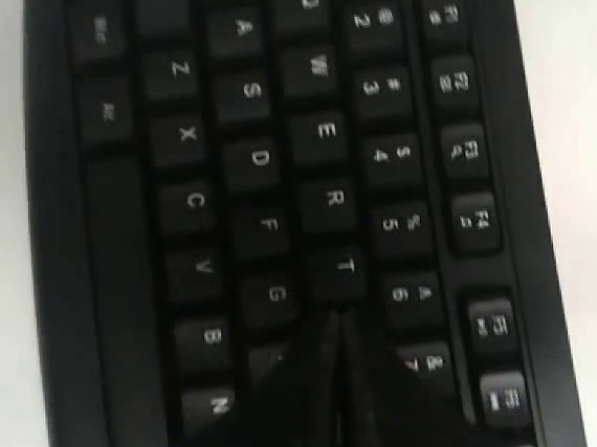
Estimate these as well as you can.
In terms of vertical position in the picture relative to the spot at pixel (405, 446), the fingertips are further up.
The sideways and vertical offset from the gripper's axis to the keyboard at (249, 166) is 0.02 meters to the left and 0.04 meters up.
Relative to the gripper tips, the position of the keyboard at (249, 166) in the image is higher.
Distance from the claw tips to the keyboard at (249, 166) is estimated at 0.06 meters.
